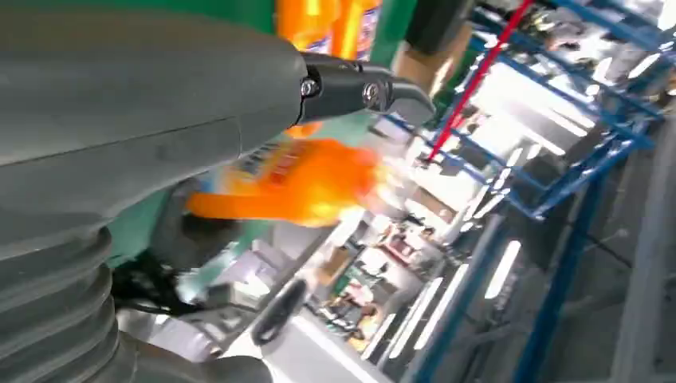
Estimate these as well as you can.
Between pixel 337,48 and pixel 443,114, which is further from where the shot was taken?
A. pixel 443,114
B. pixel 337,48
A. pixel 443,114
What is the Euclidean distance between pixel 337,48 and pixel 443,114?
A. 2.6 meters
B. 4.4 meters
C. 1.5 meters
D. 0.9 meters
A. 2.6 meters
